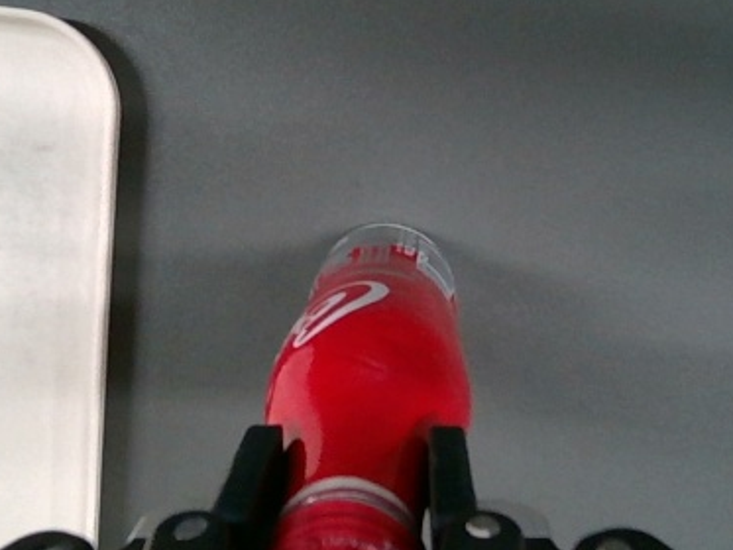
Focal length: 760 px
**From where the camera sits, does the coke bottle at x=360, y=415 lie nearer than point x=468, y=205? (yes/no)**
Yes

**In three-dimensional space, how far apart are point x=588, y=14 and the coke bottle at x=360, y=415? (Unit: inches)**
~7.2 inches

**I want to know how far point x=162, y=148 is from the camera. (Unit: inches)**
~11.2 inches

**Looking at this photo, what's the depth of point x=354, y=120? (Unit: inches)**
~11.0 inches

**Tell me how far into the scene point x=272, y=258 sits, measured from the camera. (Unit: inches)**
~11.6 inches

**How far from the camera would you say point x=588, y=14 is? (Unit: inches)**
~10.4 inches

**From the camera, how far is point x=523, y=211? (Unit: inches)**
~11.2 inches

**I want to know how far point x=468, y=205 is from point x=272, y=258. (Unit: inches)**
~3.1 inches

